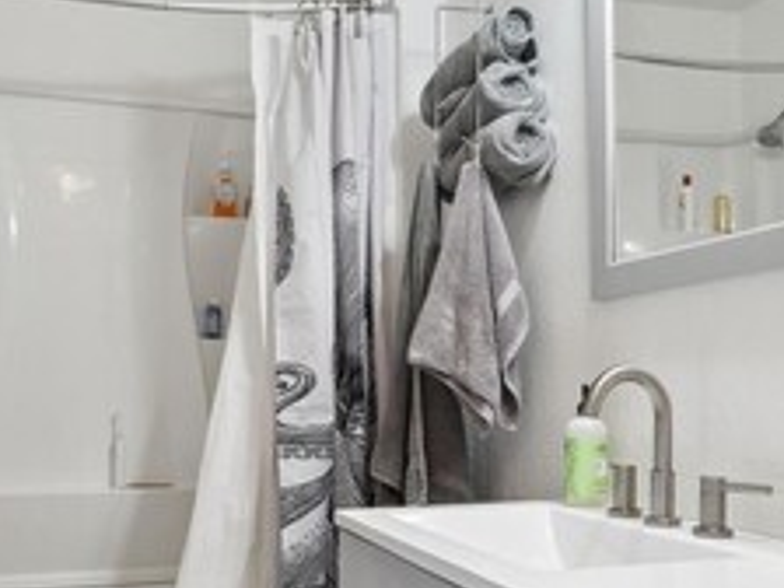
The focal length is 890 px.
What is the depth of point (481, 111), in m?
1.72
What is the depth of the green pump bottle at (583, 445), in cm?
146.4
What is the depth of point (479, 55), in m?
1.75
